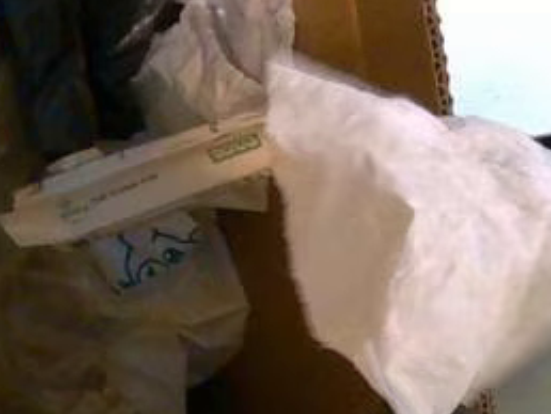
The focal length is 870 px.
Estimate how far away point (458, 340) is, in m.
0.097
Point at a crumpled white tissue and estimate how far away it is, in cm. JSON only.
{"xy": [434, 246], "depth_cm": 10.0}
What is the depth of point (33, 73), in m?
0.351
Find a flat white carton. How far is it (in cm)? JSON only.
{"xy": [122, 173], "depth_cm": 35.3}
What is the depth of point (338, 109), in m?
0.117
